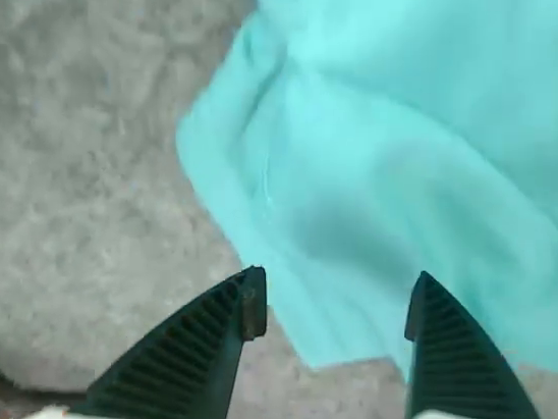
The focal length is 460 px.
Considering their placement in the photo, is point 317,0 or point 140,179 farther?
point 140,179

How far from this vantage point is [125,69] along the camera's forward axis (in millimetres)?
132

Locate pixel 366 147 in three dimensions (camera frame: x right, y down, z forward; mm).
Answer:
(25, -18, 131)

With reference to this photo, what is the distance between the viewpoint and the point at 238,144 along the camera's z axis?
0.461 feet

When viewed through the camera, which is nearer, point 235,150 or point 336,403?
point 235,150

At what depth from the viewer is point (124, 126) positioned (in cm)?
14.3

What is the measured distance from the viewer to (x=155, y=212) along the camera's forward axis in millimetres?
160

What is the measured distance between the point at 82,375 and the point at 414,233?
0.175m

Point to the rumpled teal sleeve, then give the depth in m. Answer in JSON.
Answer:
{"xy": [372, 208], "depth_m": 0.139}

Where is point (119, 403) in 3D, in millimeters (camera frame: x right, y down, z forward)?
(-28, 34, 84)

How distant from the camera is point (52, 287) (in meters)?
0.191

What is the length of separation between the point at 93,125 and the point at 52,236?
0.174 ft

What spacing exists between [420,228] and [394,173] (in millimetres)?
20

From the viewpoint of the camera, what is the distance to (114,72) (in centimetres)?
13.3

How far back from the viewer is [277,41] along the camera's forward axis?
122 mm

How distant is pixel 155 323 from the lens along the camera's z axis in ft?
0.642

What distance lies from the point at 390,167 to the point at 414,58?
0.031 metres

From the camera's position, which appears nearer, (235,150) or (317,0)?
(317,0)
